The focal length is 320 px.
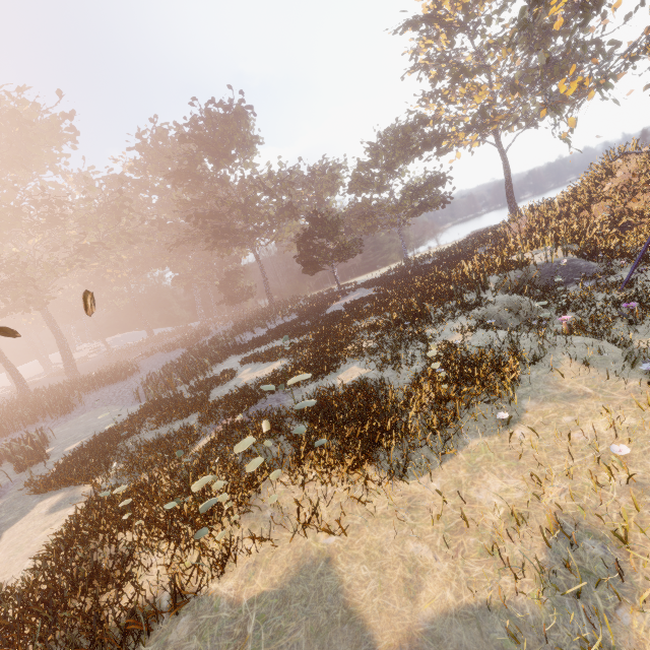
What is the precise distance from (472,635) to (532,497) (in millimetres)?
2060

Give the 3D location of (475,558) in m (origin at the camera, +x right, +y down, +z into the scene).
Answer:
(2.01, 3.11, 4.34)

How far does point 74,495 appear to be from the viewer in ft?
33.8

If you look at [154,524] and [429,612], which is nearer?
[429,612]

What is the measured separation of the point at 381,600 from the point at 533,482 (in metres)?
2.85

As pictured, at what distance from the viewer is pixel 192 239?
4266 cm

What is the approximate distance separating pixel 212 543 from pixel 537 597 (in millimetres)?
5051

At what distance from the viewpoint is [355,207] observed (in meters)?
49.1

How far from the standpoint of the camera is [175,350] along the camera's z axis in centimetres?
4241

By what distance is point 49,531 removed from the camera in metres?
8.57

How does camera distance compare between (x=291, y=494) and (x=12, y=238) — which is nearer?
(x=291, y=494)

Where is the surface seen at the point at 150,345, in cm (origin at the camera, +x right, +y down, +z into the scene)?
(-3130, 374, 5841)

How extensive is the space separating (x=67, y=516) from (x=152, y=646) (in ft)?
21.8

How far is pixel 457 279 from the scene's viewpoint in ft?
66.2

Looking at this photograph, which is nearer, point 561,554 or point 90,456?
point 561,554

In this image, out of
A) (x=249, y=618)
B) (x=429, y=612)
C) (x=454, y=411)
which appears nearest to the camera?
(x=429, y=612)

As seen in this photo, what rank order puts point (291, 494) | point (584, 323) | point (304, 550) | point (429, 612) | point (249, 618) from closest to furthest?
point (429, 612)
point (249, 618)
point (304, 550)
point (291, 494)
point (584, 323)

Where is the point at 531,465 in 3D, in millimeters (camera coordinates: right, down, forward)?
(3364, 2289, 5289)

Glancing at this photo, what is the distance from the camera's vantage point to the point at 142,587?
5570mm

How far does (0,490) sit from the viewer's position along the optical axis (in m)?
13.1

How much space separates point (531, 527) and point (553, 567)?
684 mm

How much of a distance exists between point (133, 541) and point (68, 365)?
46.8m

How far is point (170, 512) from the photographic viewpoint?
710 cm
